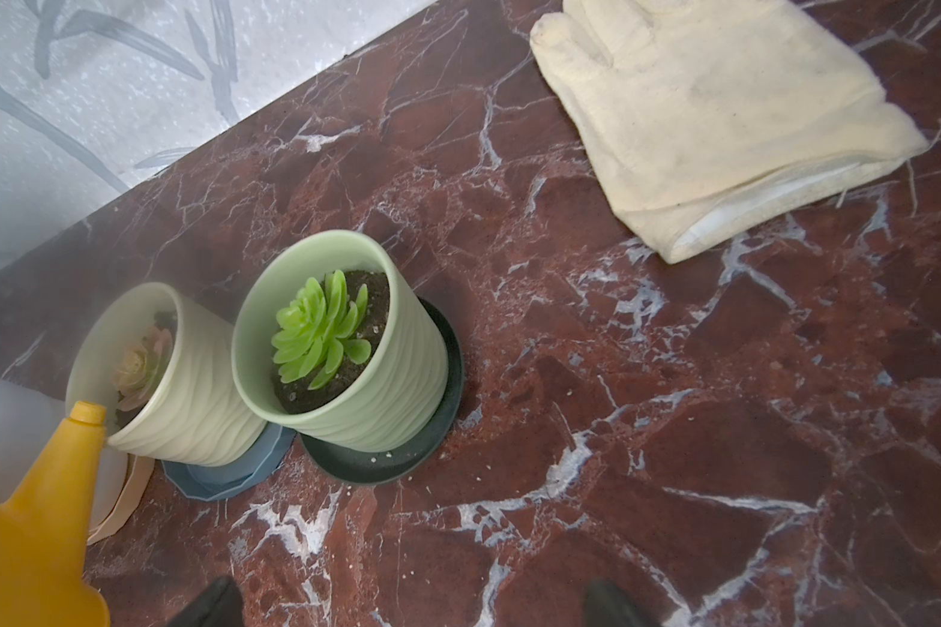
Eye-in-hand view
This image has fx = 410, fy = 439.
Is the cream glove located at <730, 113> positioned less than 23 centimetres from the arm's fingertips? No
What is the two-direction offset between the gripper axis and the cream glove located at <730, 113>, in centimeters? Right by 19.4 centimetres and up by 10.4 centimetres
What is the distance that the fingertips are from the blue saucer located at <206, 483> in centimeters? About 27.7 centimetres
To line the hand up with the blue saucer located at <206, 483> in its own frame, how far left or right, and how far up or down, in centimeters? Left by 16.2 centimetres and down by 13.3 centimetres
